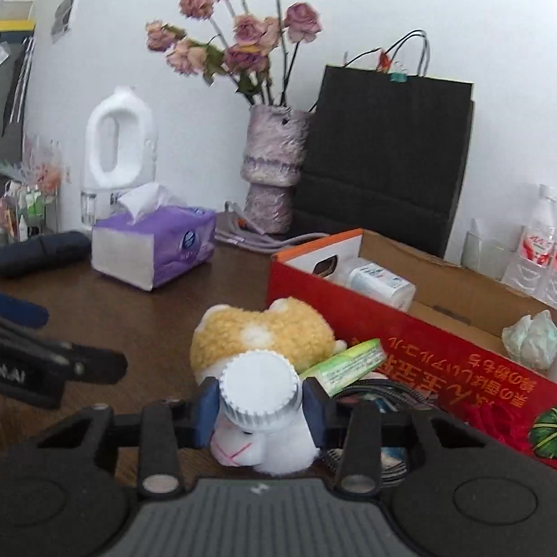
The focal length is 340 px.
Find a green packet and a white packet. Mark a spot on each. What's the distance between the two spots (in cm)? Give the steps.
Green packet: at (346, 364), depth ≈ 20.4 cm
White packet: at (378, 280), depth ≈ 35.5 cm
Difference in the image plane ≈ 9.9 cm
Depth difference = 35.5 − 20.4 = 15.1 cm
Distance = √(difference in the image plane² + depth difference²) = √(9.9² + 15.1²) = 18.1 cm
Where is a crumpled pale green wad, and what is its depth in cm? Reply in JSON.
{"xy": [534, 337], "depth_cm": 28.7}
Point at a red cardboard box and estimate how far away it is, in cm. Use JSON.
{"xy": [464, 364], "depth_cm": 20.6}
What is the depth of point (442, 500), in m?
0.047
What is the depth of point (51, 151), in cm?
140.4
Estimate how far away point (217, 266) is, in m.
0.439
